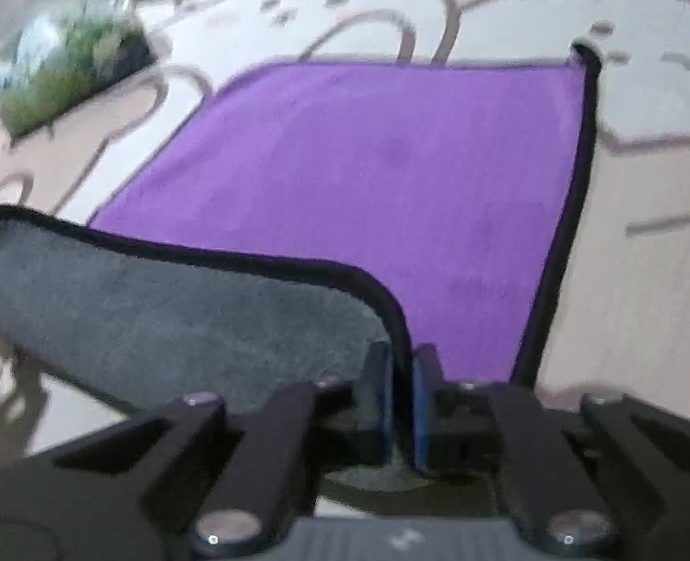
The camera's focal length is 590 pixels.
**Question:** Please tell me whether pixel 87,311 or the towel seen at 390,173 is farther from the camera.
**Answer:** The towel seen at 390,173

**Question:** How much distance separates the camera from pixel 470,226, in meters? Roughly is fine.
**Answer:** ~0.29m

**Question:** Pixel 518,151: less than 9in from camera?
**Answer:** No

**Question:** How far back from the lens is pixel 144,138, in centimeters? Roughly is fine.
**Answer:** ~44cm

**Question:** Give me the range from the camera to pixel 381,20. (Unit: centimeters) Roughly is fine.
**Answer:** ~48cm

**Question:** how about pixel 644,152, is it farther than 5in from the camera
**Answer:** Yes

